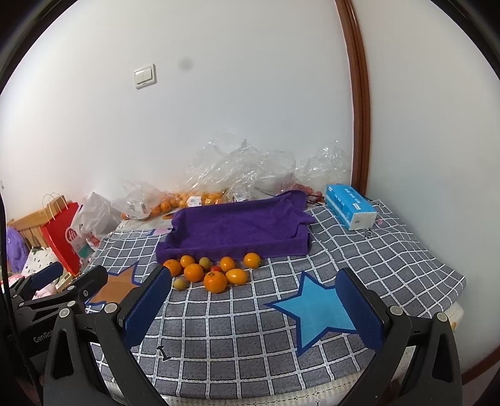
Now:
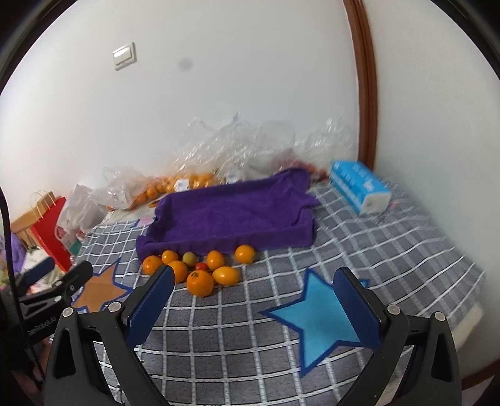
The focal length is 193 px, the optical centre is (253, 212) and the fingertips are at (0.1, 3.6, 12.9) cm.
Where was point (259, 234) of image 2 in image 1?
[263, 244]
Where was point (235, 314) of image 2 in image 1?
[245, 306]
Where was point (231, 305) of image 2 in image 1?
[240, 299]
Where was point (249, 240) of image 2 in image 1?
[255, 249]
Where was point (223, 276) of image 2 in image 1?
[235, 276]
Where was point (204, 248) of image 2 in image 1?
[217, 255]
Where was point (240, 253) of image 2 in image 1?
[248, 259]
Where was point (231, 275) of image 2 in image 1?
[241, 275]
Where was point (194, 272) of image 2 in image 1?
[210, 272]
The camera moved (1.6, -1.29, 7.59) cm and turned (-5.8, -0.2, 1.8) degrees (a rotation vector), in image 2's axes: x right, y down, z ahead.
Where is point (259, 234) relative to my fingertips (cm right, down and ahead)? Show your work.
Match in image 1: (263, 244)
Lens distortion: too large to triangulate
Depth by eye ≈ 32.9 cm
Right of the camera ≈ 1.1 cm
Down from the camera ≈ 3.6 cm
Offset = (right, down, depth) − fingertips = (1.1, 3.6, 32.9) − (0.1, 3.6, 12.9) = (1.0, 0.0, 20.0) cm
Between the fingers? no
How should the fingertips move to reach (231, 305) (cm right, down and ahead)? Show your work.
Match in image 1: (240, 299)
Lens distortion: small
With the camera's turn undone = (240, 299) rotated by (5.8, 0.2, -1.8) degrees = (244, 277)
Parallax in y = 277 − 305 = -28 px
Pixels from centre = 277 − 212 = 65 px
Depth = (focal length × move down − pixels from centre × move ahead) ÷ parallax = (193 × (-1.29) − 65 × 7.59) ÷ (-28) = (-248.97 − 493.35) ÷ (-28) = -742.32 ÷ (-28) = 26.5 cm
Right of the camera ≈ -3.3 cm
Down from the camera ≈ 13.9 cm
Offset = (right, down, depth) − fingertips = (-3.3, 13.9, 26.5) − (0.1, 3.6, 12.9) = (-3.4, 10.3, 13.6) cm
Between the fingers? no
